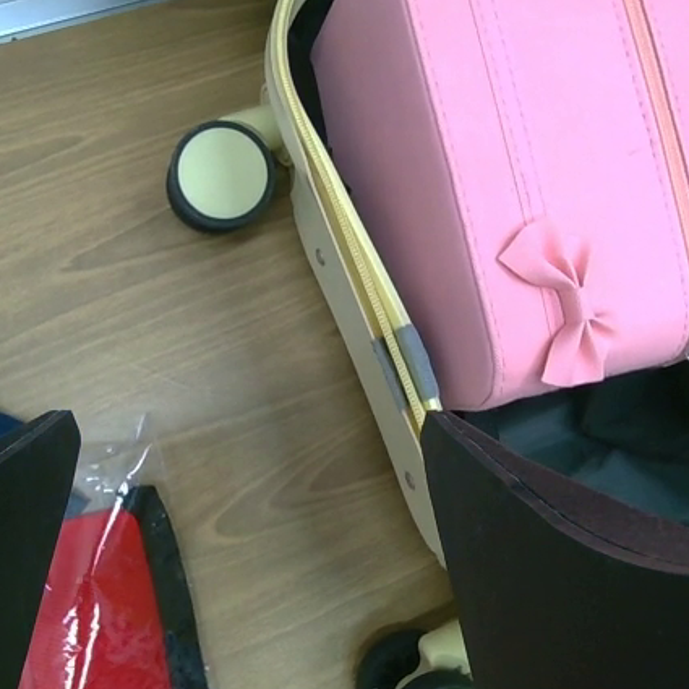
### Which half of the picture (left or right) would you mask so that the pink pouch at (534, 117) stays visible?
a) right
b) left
b)

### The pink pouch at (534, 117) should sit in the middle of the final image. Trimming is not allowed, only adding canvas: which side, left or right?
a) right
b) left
a)

